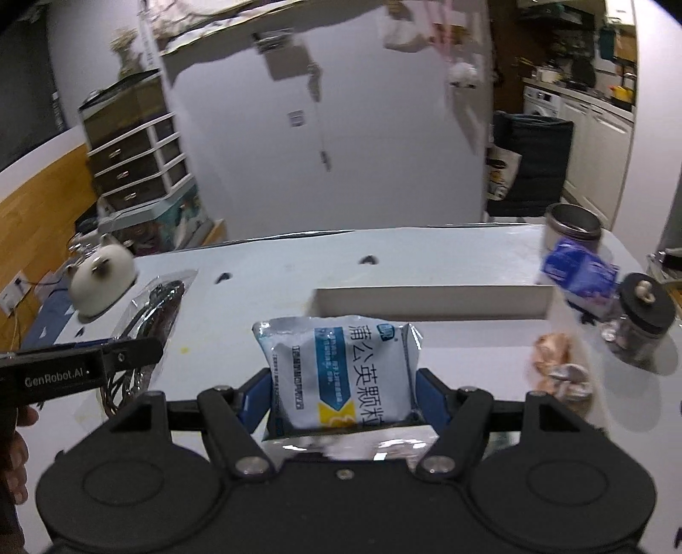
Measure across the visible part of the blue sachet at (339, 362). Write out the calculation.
Real size ≈ 4.9 cm
Edges: (335, 317), (347, 427)
Size in pixels = √((347 - 335)² + (427 - 317)²) = 111 px
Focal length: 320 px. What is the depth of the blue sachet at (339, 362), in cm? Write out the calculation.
Depth = focal length · real size / size in pixels = 320 · 4.9 / 111 = 14.1 cm
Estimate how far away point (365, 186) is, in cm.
115.3
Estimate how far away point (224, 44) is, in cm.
78.4
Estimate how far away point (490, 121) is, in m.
0.964
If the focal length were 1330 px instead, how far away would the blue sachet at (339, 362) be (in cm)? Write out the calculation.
Depth = focal length · real size / size in pixels = 1330 · 4.9 / 111 = 58.7 cm
